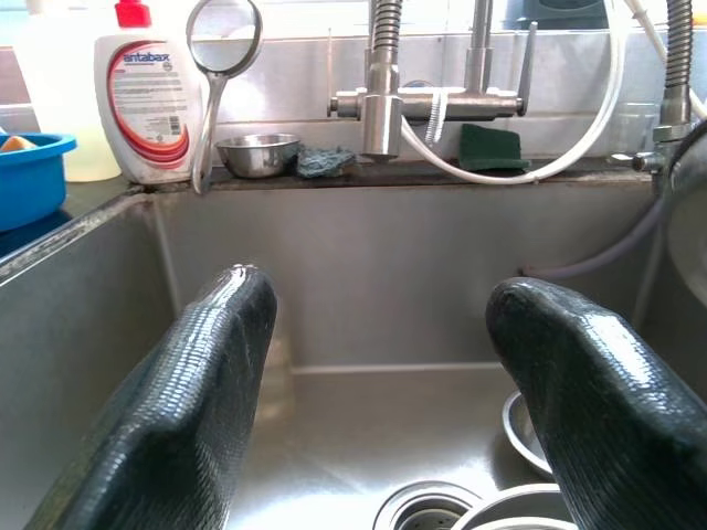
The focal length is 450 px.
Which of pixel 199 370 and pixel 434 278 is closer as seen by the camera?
pixel 199 370

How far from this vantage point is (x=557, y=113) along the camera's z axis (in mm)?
461

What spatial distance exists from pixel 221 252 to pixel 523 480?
355 mm

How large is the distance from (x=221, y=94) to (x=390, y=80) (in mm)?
250

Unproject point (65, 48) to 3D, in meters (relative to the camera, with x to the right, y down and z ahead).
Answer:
(-0.264, -0.194, 0.397)

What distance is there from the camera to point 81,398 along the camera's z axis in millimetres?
311

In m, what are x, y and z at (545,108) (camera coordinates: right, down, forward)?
(0.194, -0.160, 0.458)

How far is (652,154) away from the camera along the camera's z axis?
309 mm

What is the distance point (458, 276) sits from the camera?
1.551 ft

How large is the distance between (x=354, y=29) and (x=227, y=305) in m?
0.42

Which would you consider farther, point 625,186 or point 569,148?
point 569,148

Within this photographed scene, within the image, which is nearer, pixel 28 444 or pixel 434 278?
pixel 28 444

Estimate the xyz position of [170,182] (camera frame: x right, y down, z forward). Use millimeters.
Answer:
(-183, -78, 432)

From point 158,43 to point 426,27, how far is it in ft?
0.83

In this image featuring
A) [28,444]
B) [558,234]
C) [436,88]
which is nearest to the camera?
[28,444]

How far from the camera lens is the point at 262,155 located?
424 mm

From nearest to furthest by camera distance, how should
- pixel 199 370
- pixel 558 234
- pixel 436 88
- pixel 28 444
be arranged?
pixel 199 370 → pixel 28 444 → pixel 436 88 → pixel 558 234

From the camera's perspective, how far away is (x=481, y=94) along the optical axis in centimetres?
41.4

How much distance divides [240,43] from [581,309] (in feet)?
1.45

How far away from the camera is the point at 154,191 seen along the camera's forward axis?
0.43 metres

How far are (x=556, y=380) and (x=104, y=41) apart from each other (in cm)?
45.4

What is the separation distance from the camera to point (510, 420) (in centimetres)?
40.7

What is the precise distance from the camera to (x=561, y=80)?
1.473ft
